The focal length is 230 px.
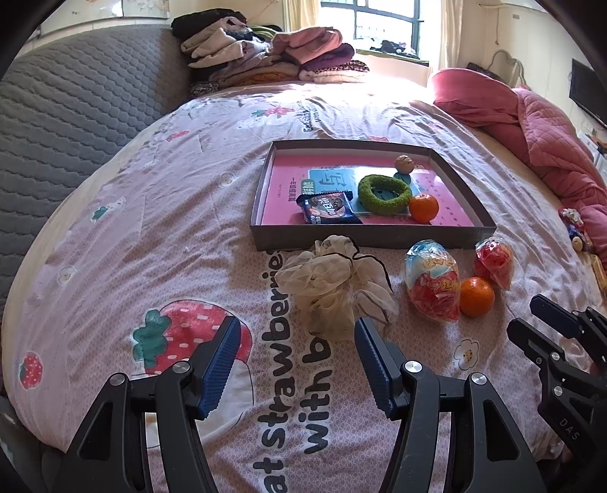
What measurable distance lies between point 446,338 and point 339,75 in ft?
4.111

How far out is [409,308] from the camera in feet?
0.611

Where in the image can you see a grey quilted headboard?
[68,114]

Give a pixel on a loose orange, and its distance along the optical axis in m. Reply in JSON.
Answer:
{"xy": [476, 297], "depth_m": 0.168}

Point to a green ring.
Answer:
(384, 193)

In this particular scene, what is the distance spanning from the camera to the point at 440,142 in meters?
0.436

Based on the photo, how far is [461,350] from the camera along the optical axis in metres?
0.162

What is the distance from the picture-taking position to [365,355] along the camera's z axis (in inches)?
3.86

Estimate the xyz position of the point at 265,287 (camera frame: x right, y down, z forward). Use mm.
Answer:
(-32, 25, 217)

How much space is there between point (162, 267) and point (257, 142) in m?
0.314

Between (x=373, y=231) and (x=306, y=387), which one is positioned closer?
(x=306, y=387)

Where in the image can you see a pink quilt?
(539,125)

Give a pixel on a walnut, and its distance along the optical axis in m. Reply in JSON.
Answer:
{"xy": [403, 164], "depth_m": 0.323}

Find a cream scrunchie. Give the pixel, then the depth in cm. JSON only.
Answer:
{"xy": [334, 284], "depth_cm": 16.8}

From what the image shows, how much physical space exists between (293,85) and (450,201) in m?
0.753

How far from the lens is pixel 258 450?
0.410 ft

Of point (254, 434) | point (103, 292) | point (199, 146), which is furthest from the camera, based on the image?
point (199, 146)

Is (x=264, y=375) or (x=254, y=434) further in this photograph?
(x=264, y=375)

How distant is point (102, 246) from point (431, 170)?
547 mm

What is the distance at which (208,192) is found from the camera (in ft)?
1.022

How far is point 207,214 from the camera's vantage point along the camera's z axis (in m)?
0.283

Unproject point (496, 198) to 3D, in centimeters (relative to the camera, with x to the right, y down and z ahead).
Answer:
(34.8, -10.9, 29.4)

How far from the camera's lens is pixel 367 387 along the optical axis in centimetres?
15.6
